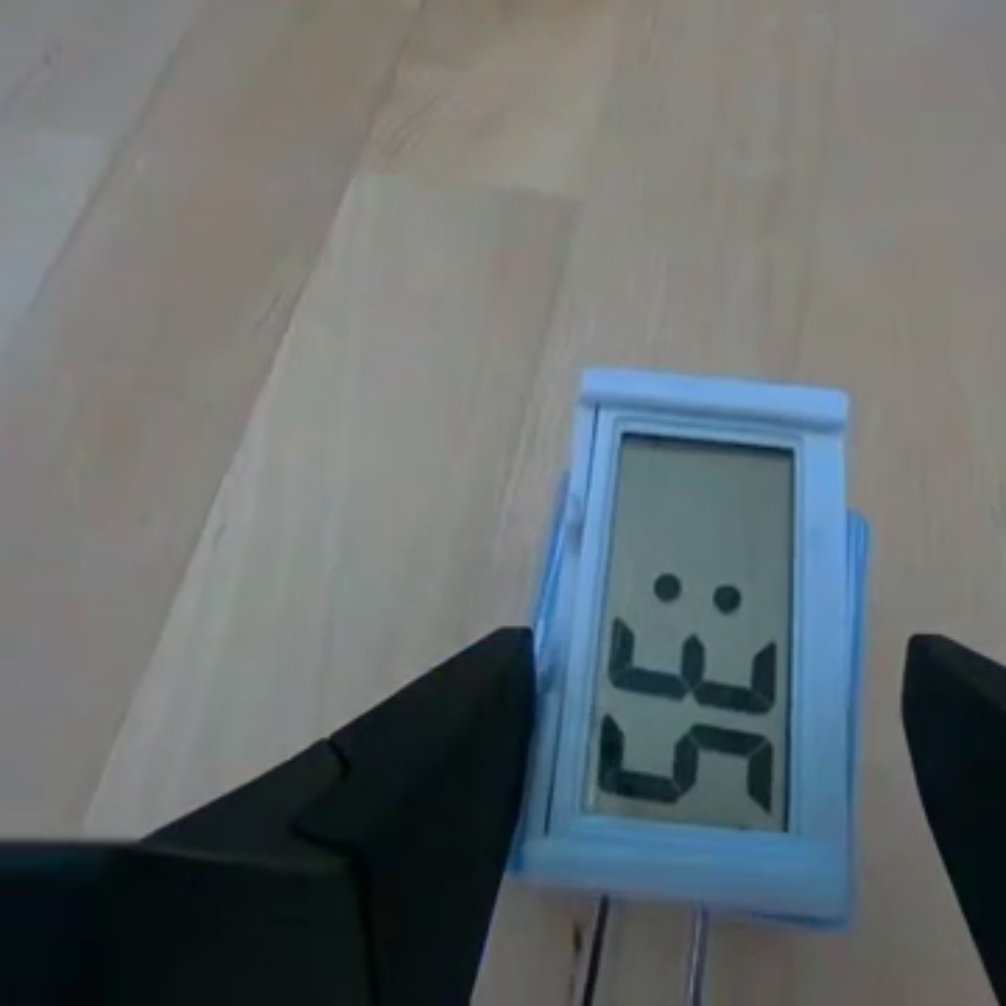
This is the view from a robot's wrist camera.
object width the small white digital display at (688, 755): 2.2 cm
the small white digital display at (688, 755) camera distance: 9.8 cm
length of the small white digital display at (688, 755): 4.5 cm
